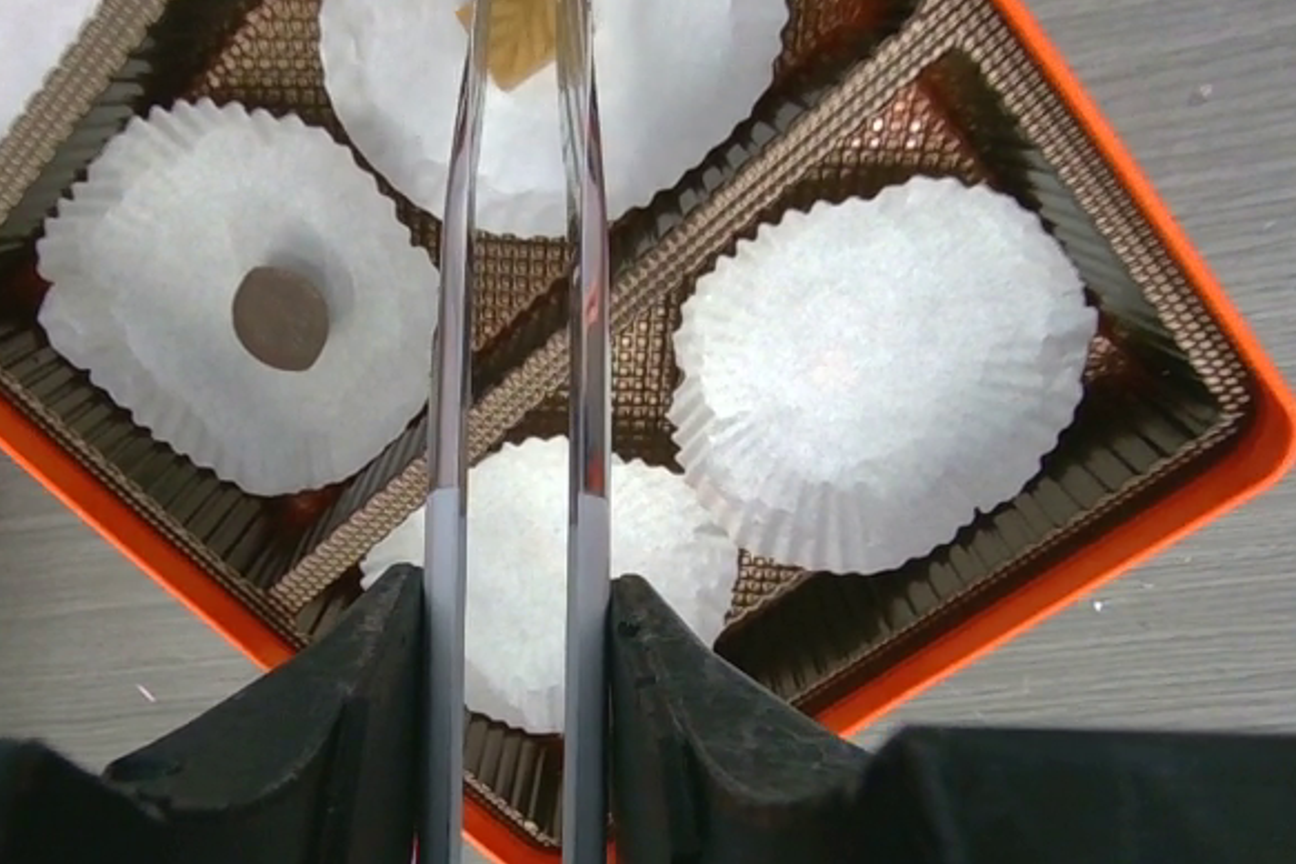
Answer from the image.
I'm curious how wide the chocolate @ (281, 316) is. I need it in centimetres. approx. 2.3 centimetres
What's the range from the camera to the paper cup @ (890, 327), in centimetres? approx. 22.6 centimetres
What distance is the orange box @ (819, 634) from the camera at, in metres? approx. 0.237 metres
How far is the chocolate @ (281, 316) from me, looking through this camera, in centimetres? approx. 23.0 centimetres
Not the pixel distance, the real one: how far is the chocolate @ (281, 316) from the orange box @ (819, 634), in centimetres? approx. 15.2 centimetres
